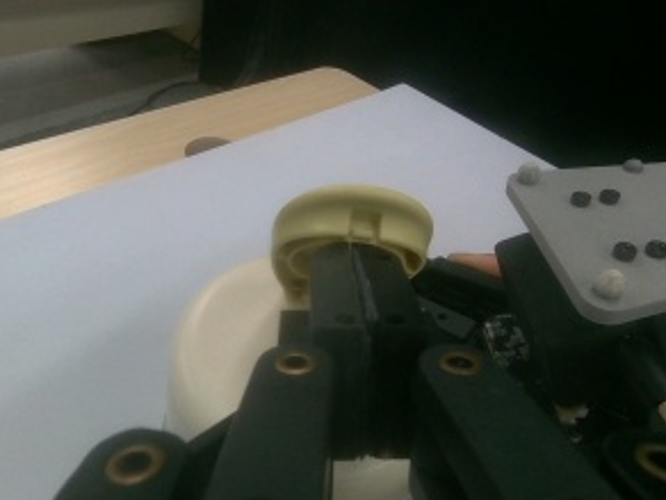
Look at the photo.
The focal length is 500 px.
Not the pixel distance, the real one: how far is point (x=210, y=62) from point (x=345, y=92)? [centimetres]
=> 118.1
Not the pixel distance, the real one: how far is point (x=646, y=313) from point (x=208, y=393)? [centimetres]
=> 9.0
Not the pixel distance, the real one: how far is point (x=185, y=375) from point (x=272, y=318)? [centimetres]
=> 2.5
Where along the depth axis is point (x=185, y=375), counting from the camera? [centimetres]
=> 11.6
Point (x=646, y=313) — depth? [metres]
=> 0.100
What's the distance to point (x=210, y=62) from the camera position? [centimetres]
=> 157.6
